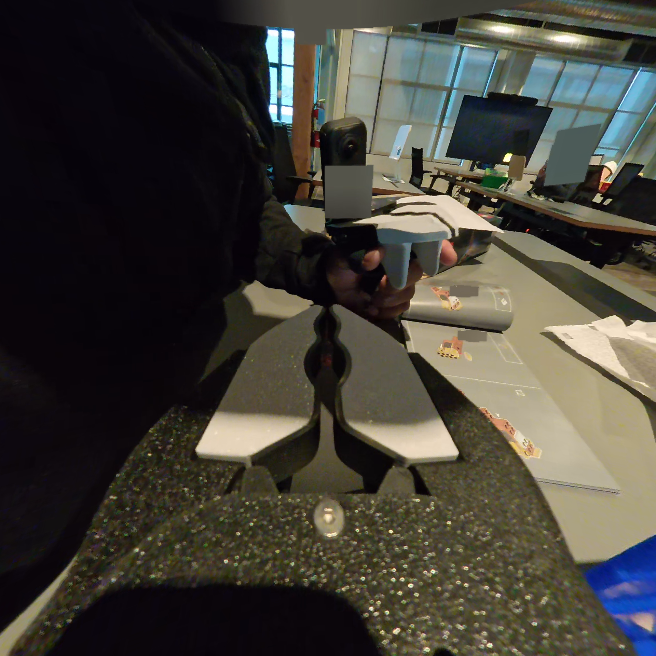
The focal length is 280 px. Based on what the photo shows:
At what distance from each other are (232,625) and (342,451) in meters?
0.041

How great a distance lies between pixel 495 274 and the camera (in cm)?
52.0

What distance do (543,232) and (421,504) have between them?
3366mm

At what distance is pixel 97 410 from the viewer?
188 mm

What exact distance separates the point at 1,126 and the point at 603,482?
0.374 meters

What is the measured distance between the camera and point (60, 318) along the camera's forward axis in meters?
0.144

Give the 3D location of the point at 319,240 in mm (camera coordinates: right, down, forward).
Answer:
(-11, -107, 335)

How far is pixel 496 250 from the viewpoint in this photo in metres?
0.660

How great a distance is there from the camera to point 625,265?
3723 millimetres

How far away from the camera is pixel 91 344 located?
170mm

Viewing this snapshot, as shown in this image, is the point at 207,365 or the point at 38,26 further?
the point at 207,365

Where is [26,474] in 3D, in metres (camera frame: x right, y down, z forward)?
(-0.169, 0.082, 0.154)

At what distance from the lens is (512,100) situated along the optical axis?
465.4 centimetres

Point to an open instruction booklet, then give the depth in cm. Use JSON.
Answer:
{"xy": [497, 372], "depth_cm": 27.4}

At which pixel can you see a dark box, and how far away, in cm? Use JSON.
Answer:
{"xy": [472, 241], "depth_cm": 51.9}

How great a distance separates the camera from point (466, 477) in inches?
2.37

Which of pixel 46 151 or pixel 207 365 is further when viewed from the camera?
pixel 207 365

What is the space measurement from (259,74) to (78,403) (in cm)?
30.6
